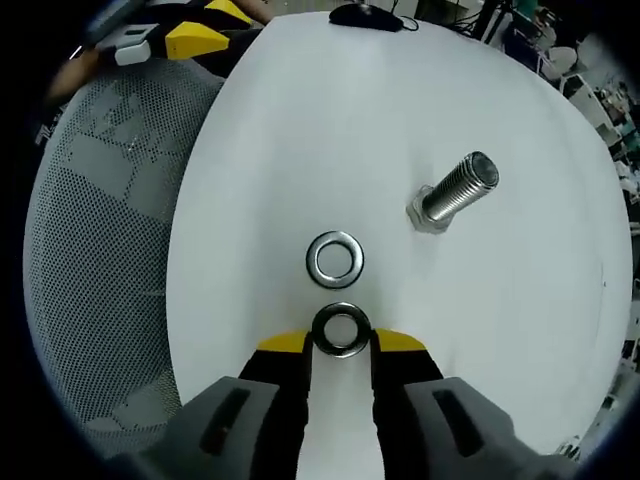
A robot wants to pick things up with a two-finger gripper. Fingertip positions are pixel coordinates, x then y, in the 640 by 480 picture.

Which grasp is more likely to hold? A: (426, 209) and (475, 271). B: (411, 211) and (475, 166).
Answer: B

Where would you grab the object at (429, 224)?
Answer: [[425, 166], [472, 228]]

